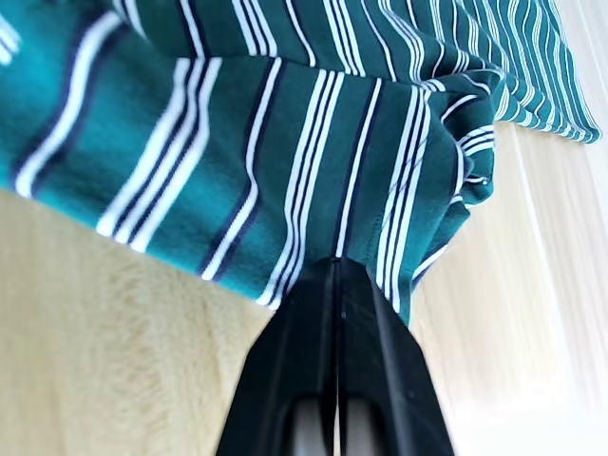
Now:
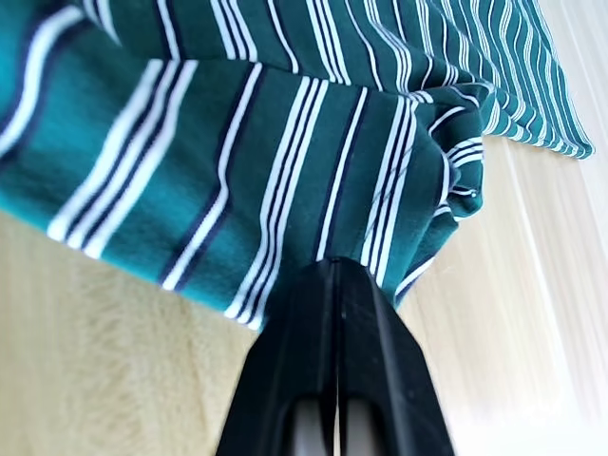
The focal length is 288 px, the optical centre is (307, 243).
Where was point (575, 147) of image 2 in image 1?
[582, 132]
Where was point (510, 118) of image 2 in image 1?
[519, 103]
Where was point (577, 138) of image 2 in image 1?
[584, 122]
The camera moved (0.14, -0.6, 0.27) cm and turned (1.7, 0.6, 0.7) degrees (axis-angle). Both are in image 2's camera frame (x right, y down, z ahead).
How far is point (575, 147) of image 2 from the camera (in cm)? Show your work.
Same point in image 1: (582, 132)
Lens distortion: small
With the camera's turn undone = (582, 132) rotated by (-1.7, -0.6, -0.7) degrees = (572, 139)
Parallax in y = 139 - 147 = -8 px, too small to triangulate
Estimated depth: about 29.3 cm
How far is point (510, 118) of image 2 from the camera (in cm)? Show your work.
Same point in image 1: (519, 103)
Lens distortion: small
With the camera's turn undone = (519, 103) rotated by (-1.7, -0.6, -0.7) degrees = (510, 112)
Parallax in y = 112 - 118 = -6 px, too small to triangulate
Estimated depth: about 21.9 cm
